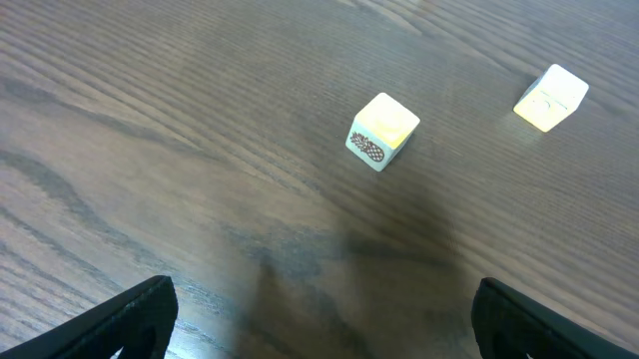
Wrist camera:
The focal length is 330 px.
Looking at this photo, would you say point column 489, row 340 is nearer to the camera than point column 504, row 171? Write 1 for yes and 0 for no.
1

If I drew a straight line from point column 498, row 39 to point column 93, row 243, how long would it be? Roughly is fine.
33 centimeters

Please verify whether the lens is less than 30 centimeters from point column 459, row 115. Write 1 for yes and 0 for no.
1

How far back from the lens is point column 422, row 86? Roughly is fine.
24 centimeters

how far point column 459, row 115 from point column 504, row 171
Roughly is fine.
5 centimeters

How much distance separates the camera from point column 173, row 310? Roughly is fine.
10 centimeters

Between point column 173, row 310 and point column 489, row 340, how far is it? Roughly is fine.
9 centimeters

